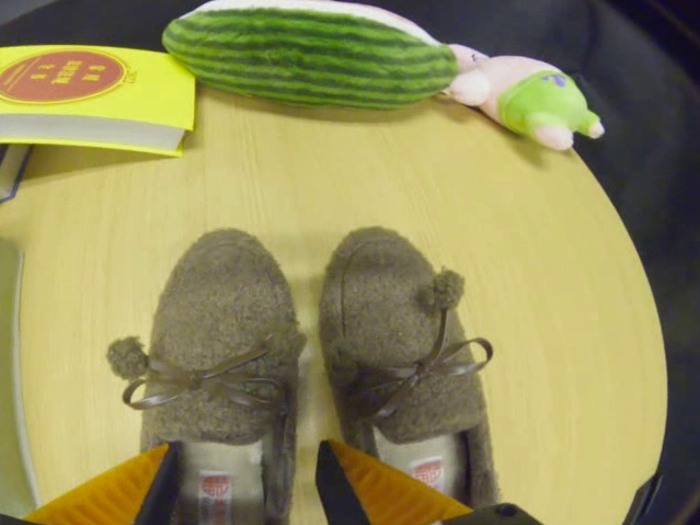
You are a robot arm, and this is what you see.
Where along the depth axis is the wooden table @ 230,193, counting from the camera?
Approx. 27.8 cm.

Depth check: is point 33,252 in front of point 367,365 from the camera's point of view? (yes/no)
No.

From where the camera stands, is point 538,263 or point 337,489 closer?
Point 337,489.

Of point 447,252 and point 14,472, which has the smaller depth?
Point 14,472.

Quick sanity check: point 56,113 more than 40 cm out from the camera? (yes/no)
No.

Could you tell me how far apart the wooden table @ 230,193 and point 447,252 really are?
Approx. 18.6 cm.

